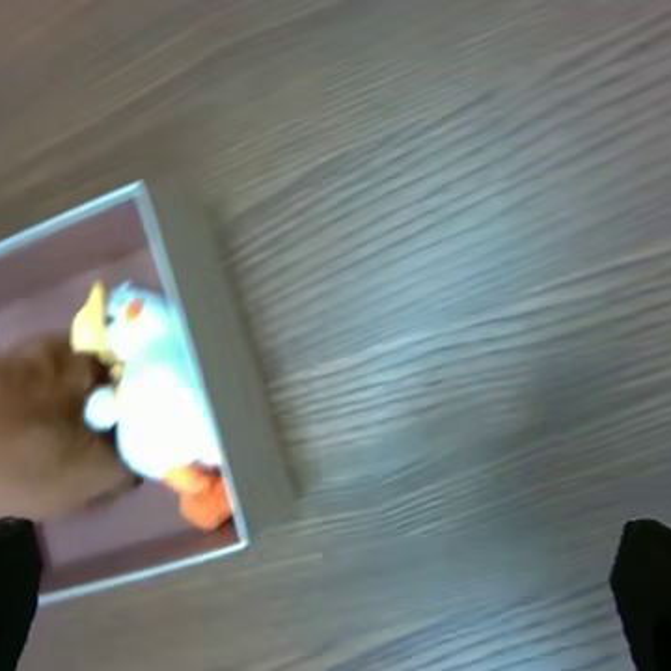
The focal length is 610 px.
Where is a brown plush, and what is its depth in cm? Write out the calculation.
Location: (38, 465)
Edge pixels: (13, 349), (59, 515)
Size in pixels = sqrt((59 - 13)**2 + (515 - 349)**2) = 172 px
True size ~ 10.1 cm
Depth = focal length * true size / size in pixels = 610 * 10.1 / 172 = 35.8 cm
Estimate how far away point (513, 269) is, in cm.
34.9
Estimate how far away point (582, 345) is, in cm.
33.9
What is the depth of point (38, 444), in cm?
34.5
